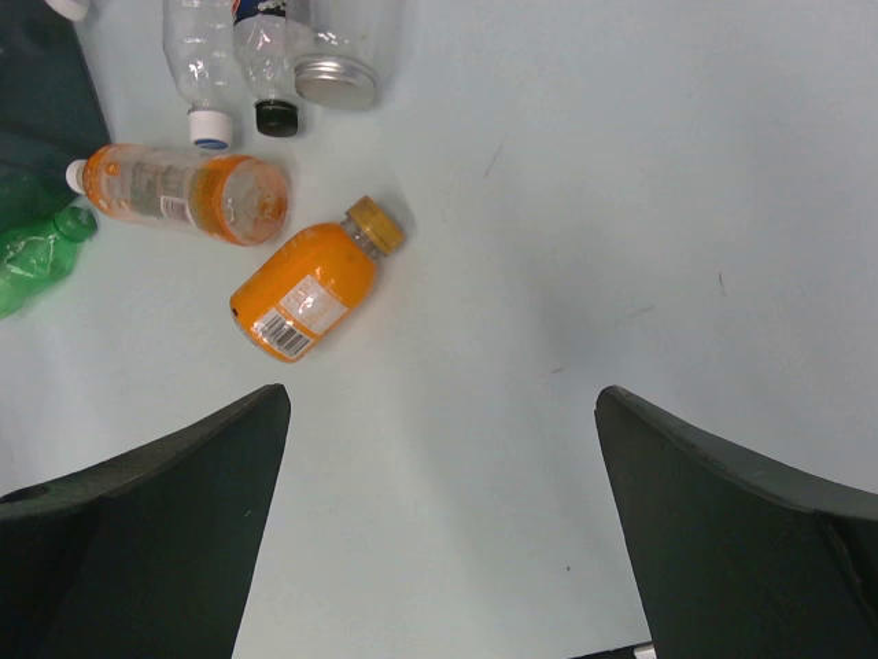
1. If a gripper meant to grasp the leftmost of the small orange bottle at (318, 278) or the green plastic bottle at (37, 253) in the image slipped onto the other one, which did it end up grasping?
the small orange bottle
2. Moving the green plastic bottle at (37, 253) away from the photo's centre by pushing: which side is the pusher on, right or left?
right
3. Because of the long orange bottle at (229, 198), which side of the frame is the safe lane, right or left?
right
